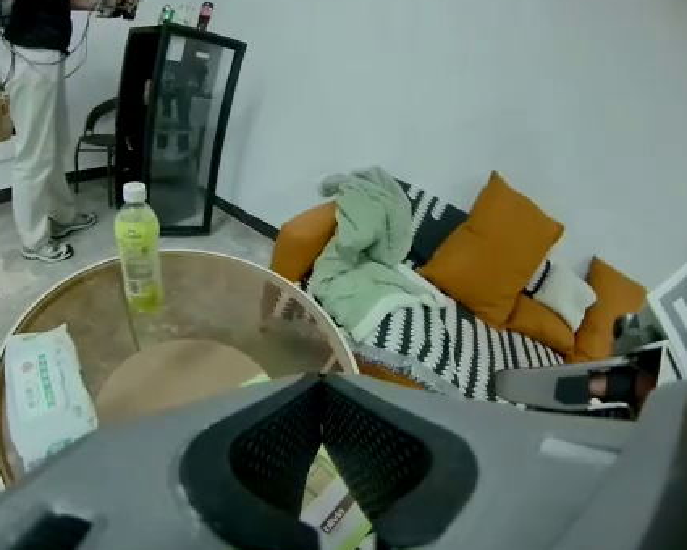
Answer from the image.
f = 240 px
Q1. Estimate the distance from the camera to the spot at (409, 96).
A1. 88.4 centimetres.

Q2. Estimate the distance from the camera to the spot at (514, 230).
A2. 79.5 centimetres.

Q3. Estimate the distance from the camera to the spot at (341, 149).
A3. 108.7 centimetres.

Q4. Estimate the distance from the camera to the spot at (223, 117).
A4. 93.3 centimetres.

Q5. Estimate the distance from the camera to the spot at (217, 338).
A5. 58.8 centimetres.

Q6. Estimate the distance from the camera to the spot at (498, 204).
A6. 82.3 centimetres.

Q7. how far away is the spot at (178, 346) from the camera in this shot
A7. 54.4 centimetres.

